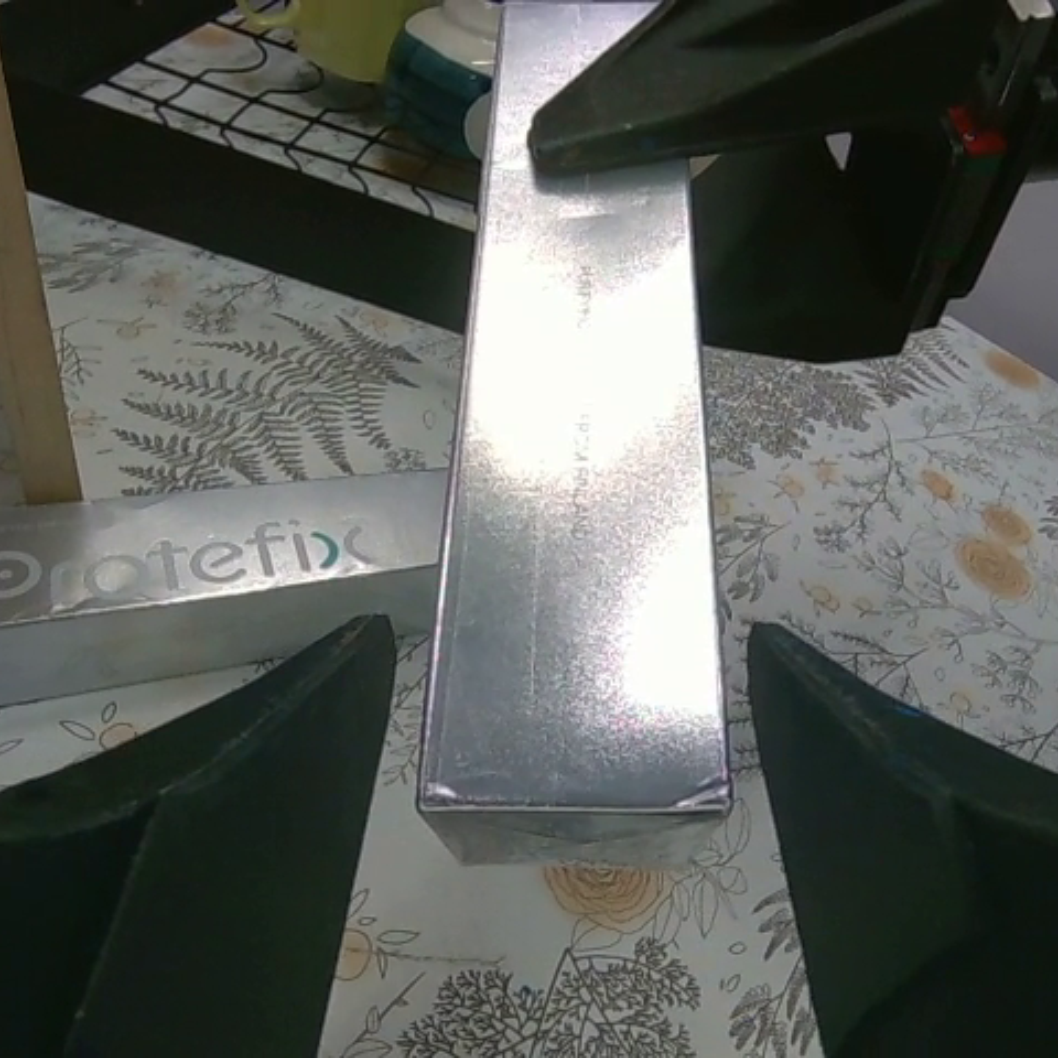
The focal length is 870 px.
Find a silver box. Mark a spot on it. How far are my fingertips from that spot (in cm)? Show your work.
Where the fingertips would meet: pixel (567, 642), depth ≈ 14.9 cm
Silver box: pixel (576, 710), depth ≈ 10.7 cm
Forward = object depth - fingertip depth = 10.7 - 14.9 = -4.2 cm
Right of the fingertips ≈ 0.1 cm
Down from the fingertips ≈ 0.3 cm
Distance = sqrt(forward^2 + right^2 + down^2) = sqrt((-4.2)^2 + 0.1^2 + 0.3^2) = 4.2 cm
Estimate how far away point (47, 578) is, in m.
0.233
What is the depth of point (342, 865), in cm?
12.2
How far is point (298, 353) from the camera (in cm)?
38.5
